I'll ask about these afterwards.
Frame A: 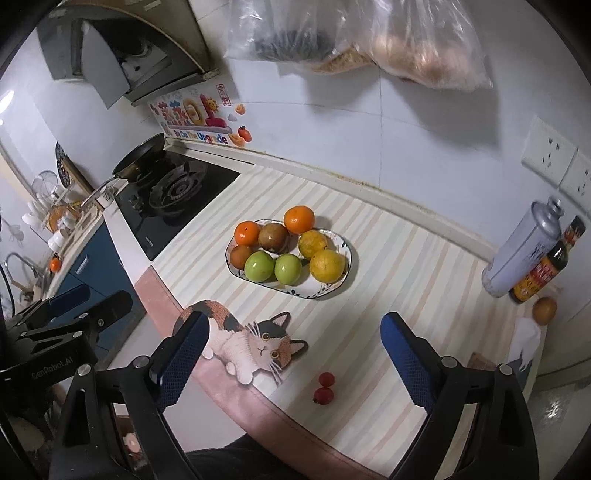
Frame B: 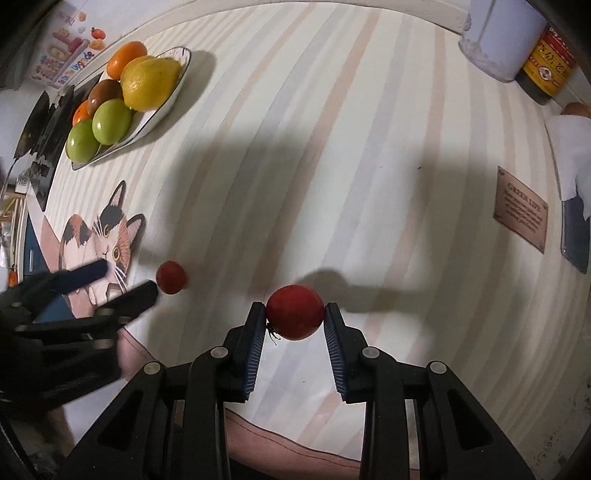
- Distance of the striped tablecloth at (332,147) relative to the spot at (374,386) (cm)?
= 14.9
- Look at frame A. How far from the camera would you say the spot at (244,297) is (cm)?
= 46.4
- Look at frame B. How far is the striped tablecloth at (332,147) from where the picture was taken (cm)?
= 15.1
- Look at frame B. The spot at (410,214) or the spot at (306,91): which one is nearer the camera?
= spot at (410,214)
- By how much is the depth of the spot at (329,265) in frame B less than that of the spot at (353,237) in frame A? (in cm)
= 34.0
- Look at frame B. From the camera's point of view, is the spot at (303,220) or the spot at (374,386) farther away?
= spot at (303,220)
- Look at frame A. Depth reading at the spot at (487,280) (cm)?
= 33.6
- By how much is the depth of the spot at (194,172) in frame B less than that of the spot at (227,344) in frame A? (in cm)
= 23.5
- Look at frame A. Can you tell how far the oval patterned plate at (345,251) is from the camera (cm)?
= 44.6
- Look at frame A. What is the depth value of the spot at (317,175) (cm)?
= 57.9
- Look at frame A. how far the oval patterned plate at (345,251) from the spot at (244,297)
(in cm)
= 22.7
